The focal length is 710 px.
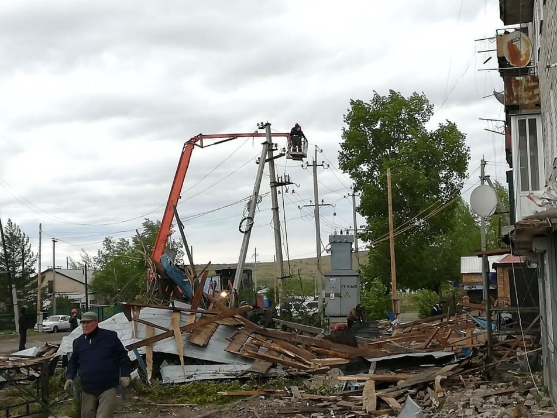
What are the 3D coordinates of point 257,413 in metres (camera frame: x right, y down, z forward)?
(-0.34, 3.38, 11.77)

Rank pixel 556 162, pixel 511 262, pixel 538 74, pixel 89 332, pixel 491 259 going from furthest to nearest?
pixel 491 259 > pixel 511 262 > pixel 538 74 > pixel 556 162 > pixel 89 332

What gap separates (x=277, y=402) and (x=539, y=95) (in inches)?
312

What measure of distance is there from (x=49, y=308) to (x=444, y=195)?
41.4 metres

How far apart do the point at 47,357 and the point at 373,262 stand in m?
28.4

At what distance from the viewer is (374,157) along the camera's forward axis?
3998cm

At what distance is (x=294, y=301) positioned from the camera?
3066 centimetres

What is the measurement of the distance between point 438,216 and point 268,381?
85.5 feet

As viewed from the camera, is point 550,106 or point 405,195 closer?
point 550,106

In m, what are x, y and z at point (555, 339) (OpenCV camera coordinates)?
(3.67, 1.72, 9.45)

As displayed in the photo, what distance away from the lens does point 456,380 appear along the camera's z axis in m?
13.0

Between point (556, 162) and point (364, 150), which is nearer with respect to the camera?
point (556, 162)

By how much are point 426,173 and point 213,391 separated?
91.4 feet

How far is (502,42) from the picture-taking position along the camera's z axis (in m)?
13.8

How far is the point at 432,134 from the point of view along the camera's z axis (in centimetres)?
4009

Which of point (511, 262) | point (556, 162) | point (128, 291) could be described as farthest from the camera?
point (128, 291)

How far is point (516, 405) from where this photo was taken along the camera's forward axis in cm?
1007

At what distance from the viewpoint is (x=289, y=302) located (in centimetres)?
3034

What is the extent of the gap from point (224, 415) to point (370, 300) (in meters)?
30.3

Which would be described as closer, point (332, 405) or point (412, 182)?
point (332, 405)

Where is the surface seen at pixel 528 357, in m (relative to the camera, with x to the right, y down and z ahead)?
(4.79, 2.84, 13.65)

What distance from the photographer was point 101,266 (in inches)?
2885

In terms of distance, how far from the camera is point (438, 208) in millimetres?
38867
